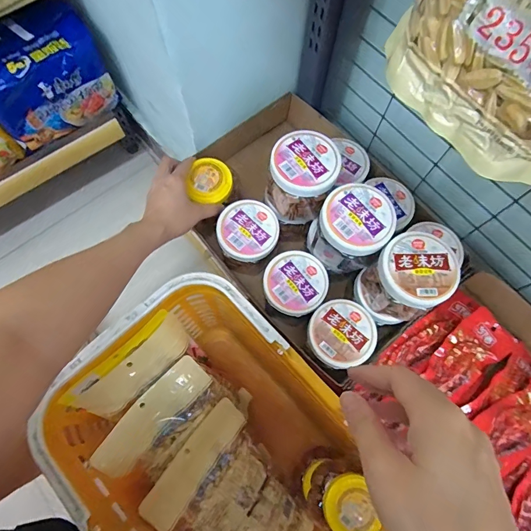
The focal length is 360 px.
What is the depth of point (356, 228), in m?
0.430
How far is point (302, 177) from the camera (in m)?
0.451
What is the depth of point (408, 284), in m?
0.408
